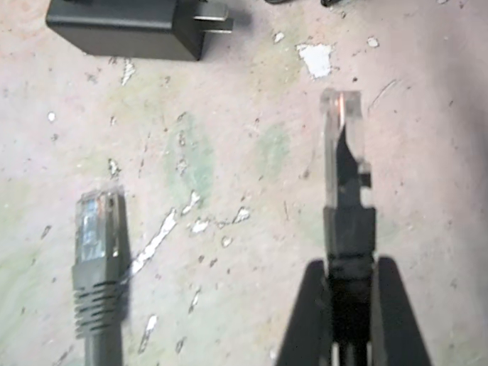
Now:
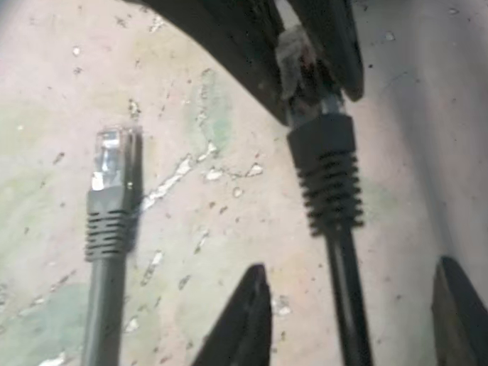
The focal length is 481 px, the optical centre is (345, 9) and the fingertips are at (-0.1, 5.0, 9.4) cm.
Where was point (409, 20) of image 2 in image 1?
[393, 20]
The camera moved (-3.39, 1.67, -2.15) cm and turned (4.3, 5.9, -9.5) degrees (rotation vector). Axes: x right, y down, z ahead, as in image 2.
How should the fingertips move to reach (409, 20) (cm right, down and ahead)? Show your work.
Same point in image 1: (393, 20)
Lens distortion: small
Without the rotation = (393, 20) rotated by (-4.3, -5.9, 9.5) degrees = (338, 60)
Shift in x = 338 - 409 = -71 px
Pixels from centre = 338 - 345 = -7 px
Depth = (focal length * move right - pixels from centre * move ahead) / shift = (481 * (-3.39) - (-7) * (-2.15)) / (-71) = (-1630.59 - 15.05) / (-71) = -1645.64 / (-71) = 23.2 cm
Right of the camera = (x - centre x) * depth / focal length = (409 - 345) * 23.2 / 481 = 3.1 cm
Down from the camera = (y - centre y) * depth / focal length = (20 - 9) * 23.2 / 481 = 0.5 cm
From the fingertips = (right, down, depth) - fingertips = (3.1, 0.5, 23.2) - (-0.1, 5.0, 9.4) = (3.2, -4.5, 13.8) cm
Is that point where the fingertips would close? no
